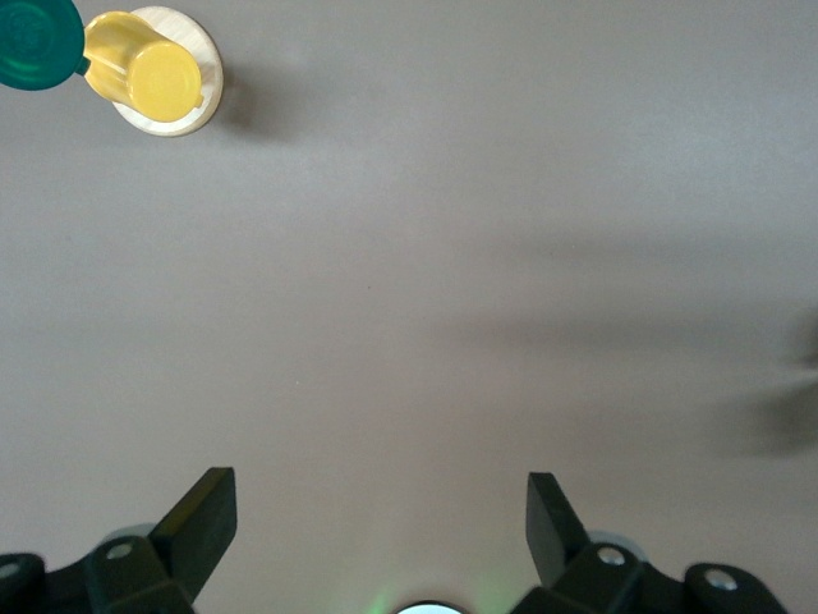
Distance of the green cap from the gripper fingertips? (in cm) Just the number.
32.4

